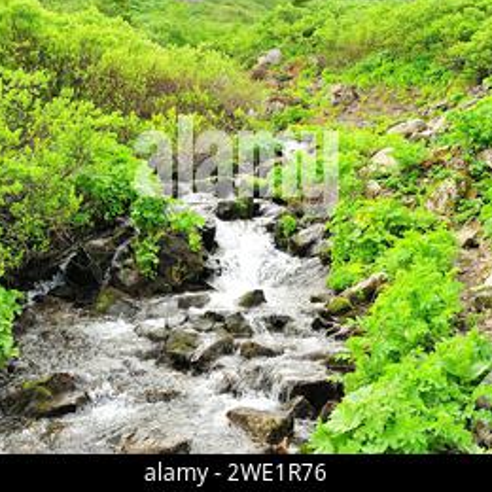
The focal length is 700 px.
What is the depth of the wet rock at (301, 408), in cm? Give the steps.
Endpoints: (287, 408), (315, 408)
Actual size: about 35.8 cm
Apparent size = 315 - 287 = 28 px
Distance = focal length * actual size / apparent size = 700 * 35.8 / 28 = 895.0 cm
